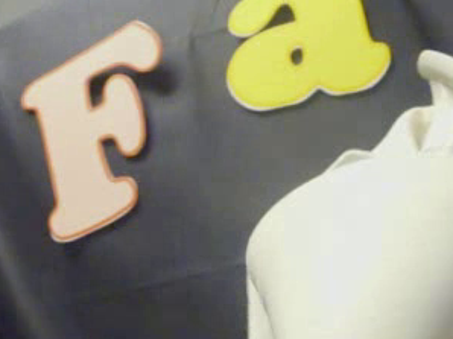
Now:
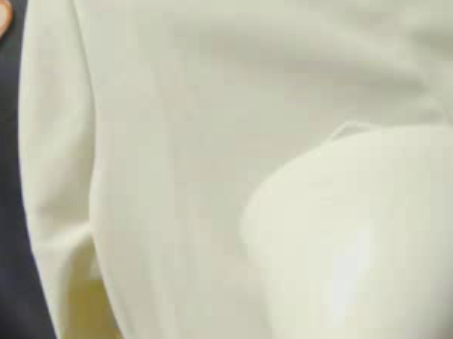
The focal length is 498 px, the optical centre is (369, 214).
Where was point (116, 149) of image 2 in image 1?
out of view
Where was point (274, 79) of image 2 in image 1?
out of view
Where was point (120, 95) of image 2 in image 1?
out of view
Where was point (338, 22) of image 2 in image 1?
out of view
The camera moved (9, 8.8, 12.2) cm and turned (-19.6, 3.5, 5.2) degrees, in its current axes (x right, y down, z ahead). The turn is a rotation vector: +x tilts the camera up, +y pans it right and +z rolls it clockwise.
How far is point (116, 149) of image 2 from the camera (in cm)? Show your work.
Match in image 1: out of view, so can't triangulate
Depth ≈ 20.7 cm
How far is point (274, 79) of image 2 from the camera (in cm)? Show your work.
Match in image 1: out of view, so can't triangulate
Depth ≈ 20.1 cm
